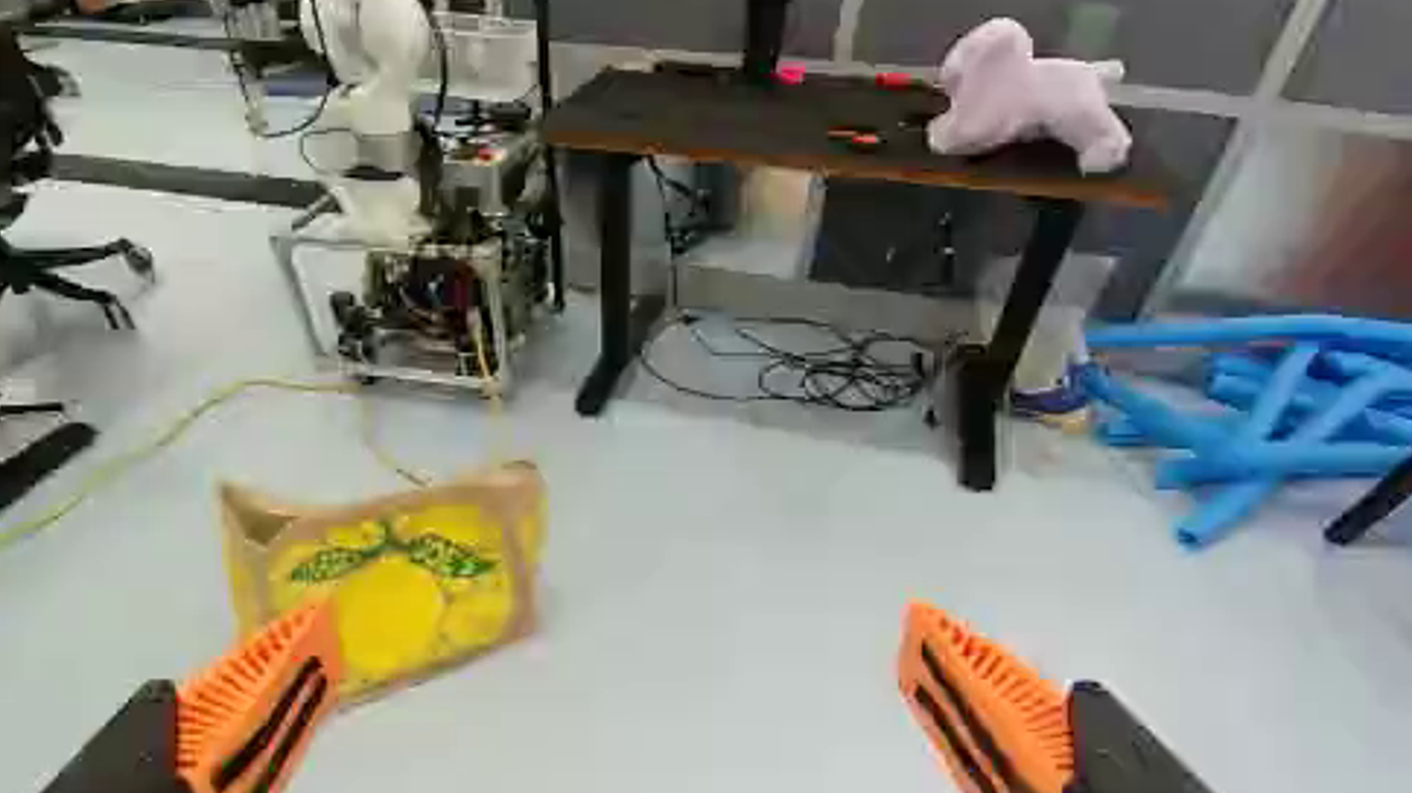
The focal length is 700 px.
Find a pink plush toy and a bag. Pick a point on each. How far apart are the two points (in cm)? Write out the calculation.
Pink plush toy: at (1028, 91), depth ≈ 106.8 cm
Bag: at (406, 581), depth ≈ 106.3 cm
Offset across the image ≈ 121.2 cm
Depth offset = 106.8 - 106.3 = 0.5 cm
Distance = sqrt(offset across the image^2 + depth offset^2) = sqrt(121.2^2 + 0.5^2) = 121.2 cm
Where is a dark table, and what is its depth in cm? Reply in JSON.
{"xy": [716, 109], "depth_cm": 134.1}
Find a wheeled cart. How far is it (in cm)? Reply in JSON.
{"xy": [430, 301], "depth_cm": 159.7}
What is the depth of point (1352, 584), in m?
1.275
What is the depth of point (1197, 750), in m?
1.043
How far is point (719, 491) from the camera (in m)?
1.447
